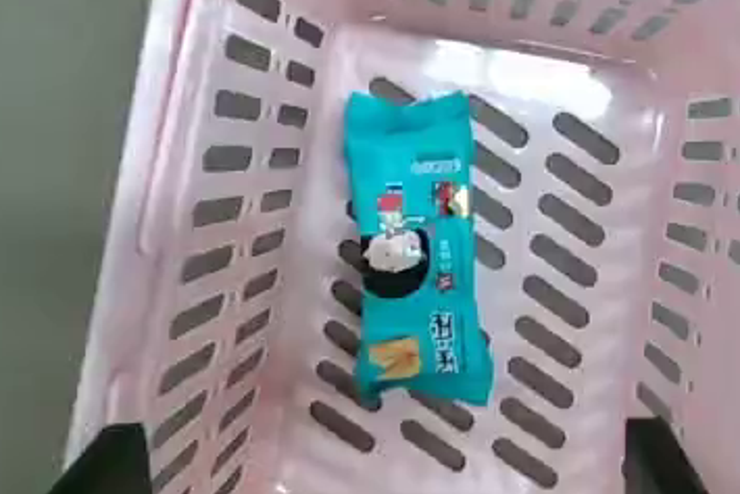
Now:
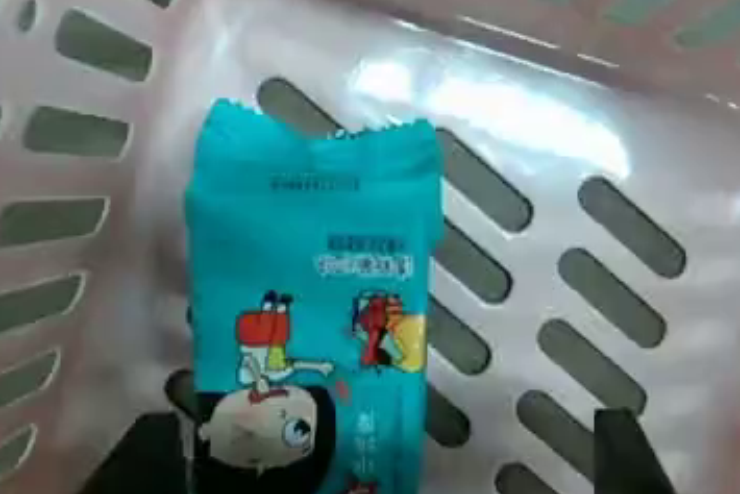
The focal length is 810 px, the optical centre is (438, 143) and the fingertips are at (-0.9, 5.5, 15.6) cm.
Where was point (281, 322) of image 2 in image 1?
[397, 199]
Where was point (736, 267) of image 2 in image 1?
[647, 154]
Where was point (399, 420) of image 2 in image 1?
[461, 242]
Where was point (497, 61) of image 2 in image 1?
[499, 54]
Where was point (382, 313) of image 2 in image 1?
[446, 190]
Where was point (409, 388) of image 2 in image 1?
[464, 227]
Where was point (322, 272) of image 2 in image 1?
[414, 172]
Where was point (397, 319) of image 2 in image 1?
[454, 192]
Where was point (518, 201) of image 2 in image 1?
[519, 130]
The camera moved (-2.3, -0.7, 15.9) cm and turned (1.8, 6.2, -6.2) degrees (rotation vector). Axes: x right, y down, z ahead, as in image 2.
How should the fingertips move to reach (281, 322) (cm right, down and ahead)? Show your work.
In image 1: (397, 199)
Lens distortion: small
With the camera's turn undone = (397, 199) rotated by (-1.8, -6.2, 6.2) degrees = (301, 216)
Disparity in y = 216 − 322 = -106 px
Pixels from centre = 216 − 143 = 73 px
Depth = (focal length × move down − pixels from centre × move ahead) ÷ disparity = (810 × (-0.7) − 73 × 15.9) ÷ (-106) = (-567 − 1160.7) ÷ (-106) = -1727.7 ÷ (-106) = 16.3 cm
Right of the camera = (x − centre x) × depth ÷ focal length = (281 − 438) × 16.3 ÷ 810 = -3.2 cm
Down from the camera = (y − centre y) × depth ÷ focal length = (322 − 143) × 16.3 ÷ 810 = 3.6 cm
From the fingertips = (right, down, depth) − fingertips = (-3.2, 3.6, 16.3) − (-0.9, 5.5, 15.6) = (-2.3, -1.9, 0.7) cm
Would the fingertips close on that exact spot? maybe
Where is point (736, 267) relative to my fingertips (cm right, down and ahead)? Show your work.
In image 1: (647, 154)
Lens distortion: small
With the camera's turn undone = (647, 154) rotated by (-1.8, -6.2, 6.2) degrees = (552, 196)
Disparity in x = 552 − 736 = -184 px
Pixels from centre = 552 − 438 = 114 px
Depth = (focal length × move right − pixels from centre × move ahead) ÷ disparity = (810 × (-2.3) − 114 × 15.9) ÷ (-184) = (-1863 − 1812.6) ÷ (-184) = -3675.6 ÷ (-184) = 20.0 cm
Right of the camera = (x − centre x) × depth ÷ focal length = (736 − 438) × 20.0 ÷ 810 = 7.4 cm
Down from the camera = (y − centre y) × depth ÷ focal length = (267 − 143) × 20.0 ÷ 810 = 3.1 cm
From the fingertips = (right, down, depth) − fingertips = (7.4, 3.1, 20.0) − (-0.9, 5.5, 15.6) = (8.3, -2.4, 4.4) cm
Would the fingertips close on that exact spot? no
